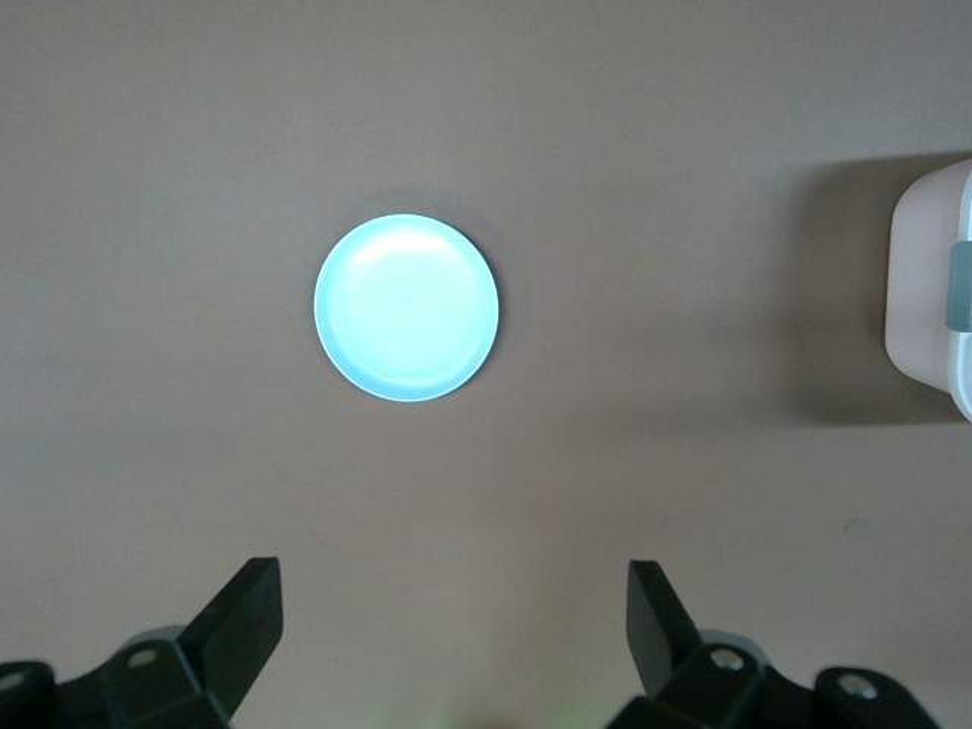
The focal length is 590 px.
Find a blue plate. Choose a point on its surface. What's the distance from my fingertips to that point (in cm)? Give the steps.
Where the fingertips would meet: at (453, 593), depth ≈ 16.4 cm
Blue plate: at (406, 299), depth ≈ 59.4 cm
Ahead = object depth - fingertip depth = 59.4 - 16.4 = 43.0 cm
Right of the fingertips ≈ -7.5 cm
Down from the fingertips ≈ -13.4 cm
Distance = sqrt(ahead^2 + right^2 + down^2) = sqrt(43.0^2 + (-7.5)^2 + (-13.4)^2) = 45.7 cm
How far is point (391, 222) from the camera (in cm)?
57.4
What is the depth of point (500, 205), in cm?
57.7
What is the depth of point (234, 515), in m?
0.66
